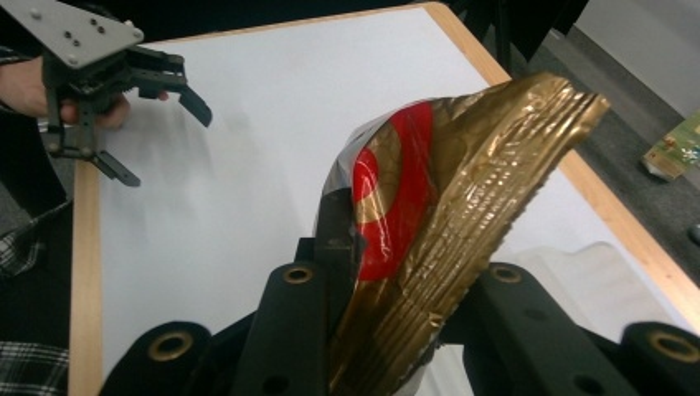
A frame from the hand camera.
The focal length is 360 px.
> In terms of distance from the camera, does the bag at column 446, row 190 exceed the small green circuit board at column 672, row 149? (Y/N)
N.
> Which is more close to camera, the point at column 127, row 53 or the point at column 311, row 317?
The point at column 311, row 317.
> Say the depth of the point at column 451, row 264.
6.9 centimeters.
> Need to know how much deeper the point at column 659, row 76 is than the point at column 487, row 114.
131.4 centimeters.
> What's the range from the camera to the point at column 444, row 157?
7.4 centimeters.
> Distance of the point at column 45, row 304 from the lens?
37.6 centimeters.
